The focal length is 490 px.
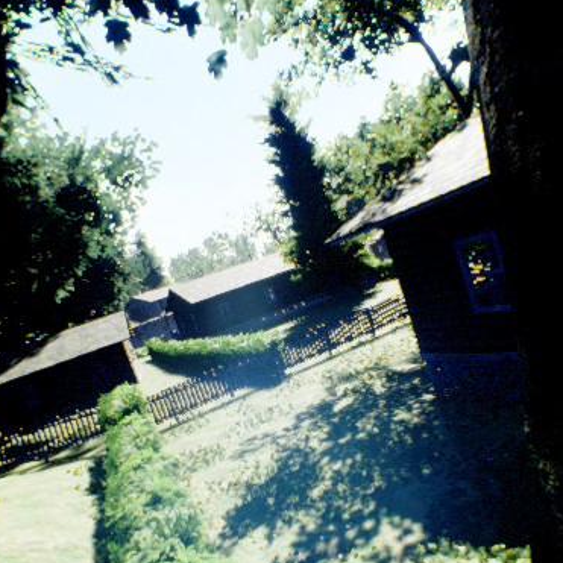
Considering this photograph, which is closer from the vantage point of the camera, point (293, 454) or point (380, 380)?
point (293, 454)

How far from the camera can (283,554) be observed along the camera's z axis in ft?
23.0

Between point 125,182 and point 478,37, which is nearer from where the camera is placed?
point 478,37

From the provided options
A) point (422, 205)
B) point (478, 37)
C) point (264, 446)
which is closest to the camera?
point (478, 37)

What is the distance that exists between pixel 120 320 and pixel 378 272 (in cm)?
2879

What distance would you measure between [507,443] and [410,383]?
5.39m

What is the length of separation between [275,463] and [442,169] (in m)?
7.36

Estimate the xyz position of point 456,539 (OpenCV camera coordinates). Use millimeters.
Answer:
(2327, 3452, 6195)

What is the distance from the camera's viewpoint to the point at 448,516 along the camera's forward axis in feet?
22.2

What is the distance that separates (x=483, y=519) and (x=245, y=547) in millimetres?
3741

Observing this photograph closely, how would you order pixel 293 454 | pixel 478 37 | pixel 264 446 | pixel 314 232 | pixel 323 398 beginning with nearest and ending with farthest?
pixel 478 37, pixel 293 454, pixel 264 446, pixel 323 398, pixel 314 232

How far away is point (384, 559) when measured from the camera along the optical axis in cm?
620

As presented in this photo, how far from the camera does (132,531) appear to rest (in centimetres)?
541

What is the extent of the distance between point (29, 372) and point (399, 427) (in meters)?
30.6

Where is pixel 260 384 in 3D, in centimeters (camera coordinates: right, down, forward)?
(-94, 453, 2054)

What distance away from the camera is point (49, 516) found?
9871 mm

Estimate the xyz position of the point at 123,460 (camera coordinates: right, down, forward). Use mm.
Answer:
(-3090, 3515, 8916)

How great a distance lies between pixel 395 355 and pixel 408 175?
723 centimetres

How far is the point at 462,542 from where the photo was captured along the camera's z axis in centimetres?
607

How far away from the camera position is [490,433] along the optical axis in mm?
9062

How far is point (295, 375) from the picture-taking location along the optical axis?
19.9 m

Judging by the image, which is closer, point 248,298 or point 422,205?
point 422,205

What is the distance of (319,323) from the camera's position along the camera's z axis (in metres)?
35.1
